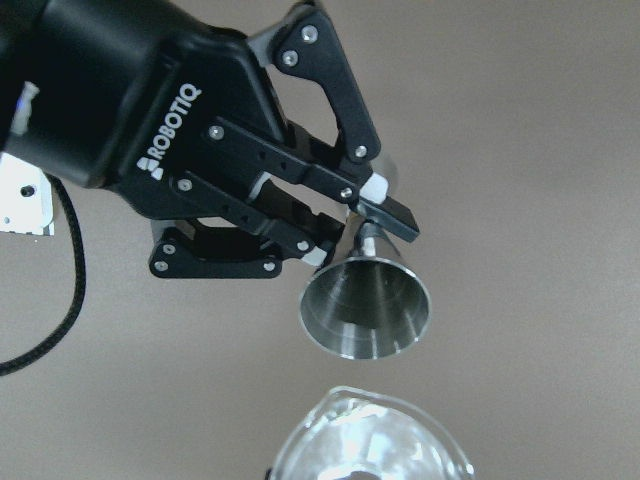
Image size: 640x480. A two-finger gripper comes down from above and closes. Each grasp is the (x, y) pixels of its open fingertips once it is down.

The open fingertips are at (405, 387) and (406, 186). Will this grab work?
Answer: Yes

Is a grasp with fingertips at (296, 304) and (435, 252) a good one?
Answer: Yes

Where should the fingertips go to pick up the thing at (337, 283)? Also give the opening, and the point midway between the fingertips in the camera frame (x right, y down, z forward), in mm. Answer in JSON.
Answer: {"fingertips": [[280, 268], [445, 233]], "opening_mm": 68, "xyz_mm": [15, 5, 185]}

